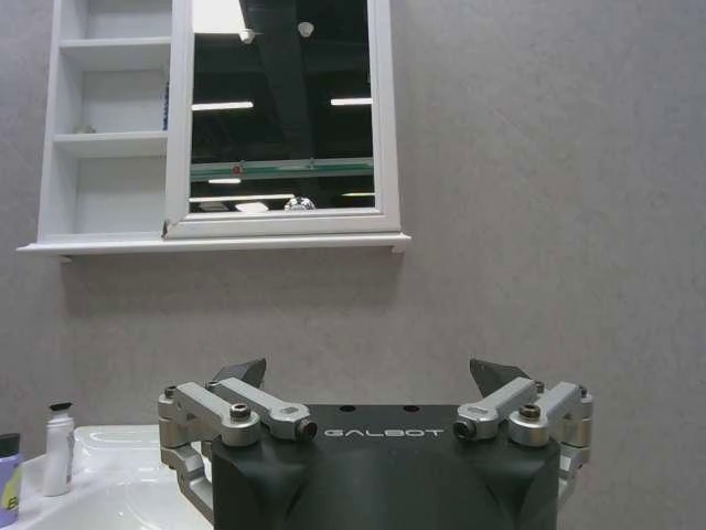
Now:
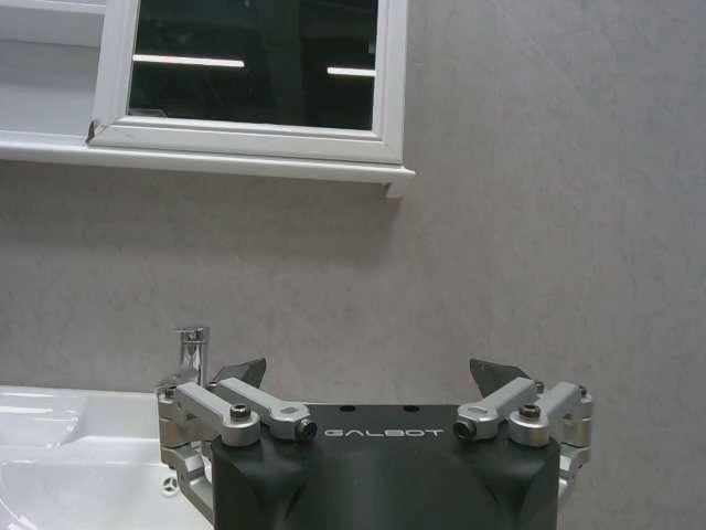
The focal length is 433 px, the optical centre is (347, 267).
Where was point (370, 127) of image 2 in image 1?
[373, 205]
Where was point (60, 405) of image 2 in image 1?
[154, 438]
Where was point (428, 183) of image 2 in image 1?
[424, 238]
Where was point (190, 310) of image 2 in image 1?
[245, 356]
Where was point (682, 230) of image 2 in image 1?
[637, 256]
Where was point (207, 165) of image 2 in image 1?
[252, 246]
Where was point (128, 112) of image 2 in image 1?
[190, 211]
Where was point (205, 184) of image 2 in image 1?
[248, 256]
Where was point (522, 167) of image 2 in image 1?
[499, 217]
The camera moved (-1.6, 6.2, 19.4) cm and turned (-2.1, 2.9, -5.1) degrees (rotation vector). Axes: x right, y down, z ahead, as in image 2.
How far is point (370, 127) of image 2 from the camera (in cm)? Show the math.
In image 1: (373, 205)
Lens distortion: small
Without the rotation = (373, 205) rotated by (2.1, -2.9, 5.1) degrees = (357, 190)
Disparity in y = 190 - 127 = 63 px
Pixels from centre = 190 - 267 = -77 px
Depth = (focal length × move down - pixels from centre × move ahead) / disparity = (433 × 6.2 - (-77) × 19.4) / 63 = (2684.6 - (-1493.8)) / 63 = 4178.4 / 63 = 66.3 cm
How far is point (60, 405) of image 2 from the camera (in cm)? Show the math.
In image 1: (154, 438)
Lens distortion: small
Without the rotation = (154, 438) rotated by (2.1, -2.9, 5.1) degrees = (116, 405)
Disparity in x = 116 - 60 = 56 px
Pixels from centre = 116 - 347 = -231 px
Depth = (focal length × move right - pixels from centre × move ahead) / disparity = (433 × (-1.6) - (-231) × 19.4) / 56 = (-692.8 - (-4481.4)) / 56 = 3788.6 / 56 = 67.7 cm
